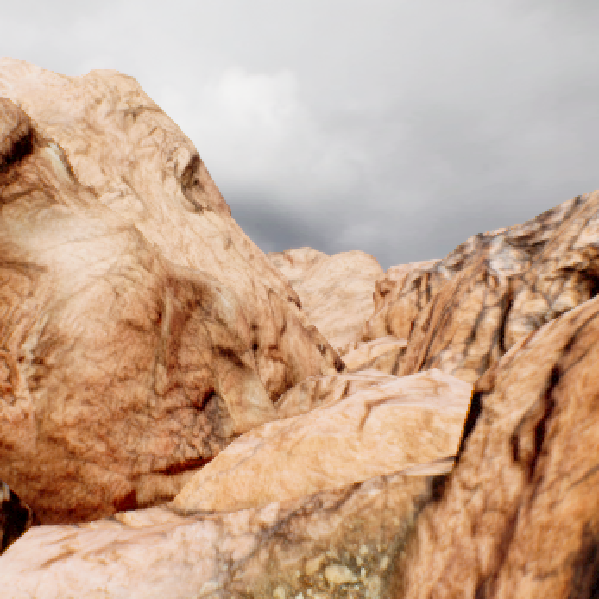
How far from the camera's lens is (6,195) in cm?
1282

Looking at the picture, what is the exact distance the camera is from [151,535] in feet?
35.0

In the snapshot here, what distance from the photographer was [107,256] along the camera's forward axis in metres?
13.2

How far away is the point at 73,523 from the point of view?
12.5 metres

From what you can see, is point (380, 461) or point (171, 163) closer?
point (380, 461)

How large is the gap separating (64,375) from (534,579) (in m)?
10.0

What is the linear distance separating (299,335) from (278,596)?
1371 cm

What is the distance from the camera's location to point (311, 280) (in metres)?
67.9

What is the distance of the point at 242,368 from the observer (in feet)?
55.4

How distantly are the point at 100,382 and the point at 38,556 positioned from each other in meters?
3.65

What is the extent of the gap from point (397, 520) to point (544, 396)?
276 cm

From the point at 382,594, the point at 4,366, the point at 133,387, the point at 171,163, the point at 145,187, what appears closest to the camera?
the point at 382,594

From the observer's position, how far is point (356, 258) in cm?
6778

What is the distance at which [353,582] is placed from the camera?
805 cm

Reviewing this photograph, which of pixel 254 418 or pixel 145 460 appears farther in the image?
pixel 254 418

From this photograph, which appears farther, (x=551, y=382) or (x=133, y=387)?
(x=133, y=387)

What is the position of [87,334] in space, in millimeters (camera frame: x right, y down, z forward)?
(-4876, 779, 12301)

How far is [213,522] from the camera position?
33.2ft

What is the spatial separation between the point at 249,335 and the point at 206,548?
8613mm

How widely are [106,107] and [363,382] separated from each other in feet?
49.9

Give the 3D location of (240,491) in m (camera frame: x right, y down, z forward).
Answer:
(-1.41, 4.42, 12.90)

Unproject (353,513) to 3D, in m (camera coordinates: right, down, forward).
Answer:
(0.76, 3.17, 8.45)

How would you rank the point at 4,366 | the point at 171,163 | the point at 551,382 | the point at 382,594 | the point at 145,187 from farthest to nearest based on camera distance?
the point at 171,163, the point at 145,187, the point at 4,366, the point at 382,594, the point at 551,382
